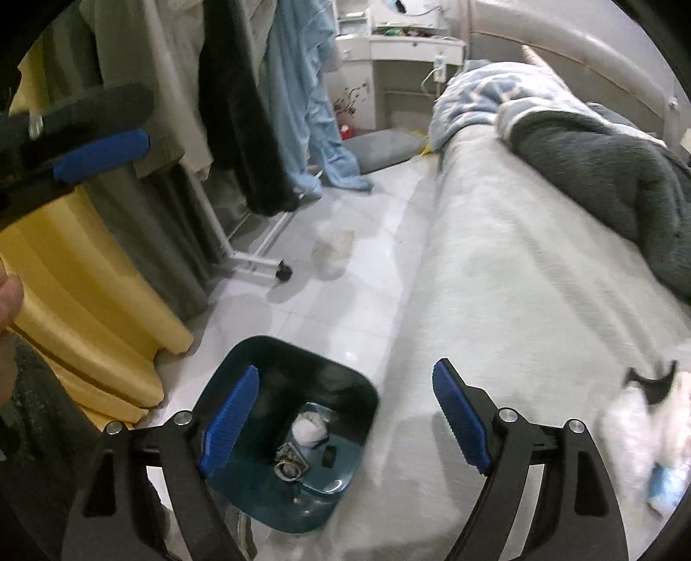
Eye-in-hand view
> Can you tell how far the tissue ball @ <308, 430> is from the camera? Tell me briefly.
In camera coordinates, the tissue ball @ <308, 430> has a depth of 48.3 cm.
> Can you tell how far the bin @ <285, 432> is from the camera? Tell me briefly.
In camera coordinates, the bin @ <285, 432> has a depth of 50.4 cm.
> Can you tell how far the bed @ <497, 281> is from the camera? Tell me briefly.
In camera coordinates, the bed @ <497, 281> has a depth of 18.6 cm.
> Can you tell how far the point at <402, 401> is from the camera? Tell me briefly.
In camera coordinates, the point at <402, 401> has a depth of 17.3 cm.
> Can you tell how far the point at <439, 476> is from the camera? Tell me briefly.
In camera coordinates, the point at <439, 476> has a depth of 11.2 cm.
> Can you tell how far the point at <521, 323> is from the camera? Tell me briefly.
In camera coordinates, the point at <521, 323> has a depth of 15.5 cm.
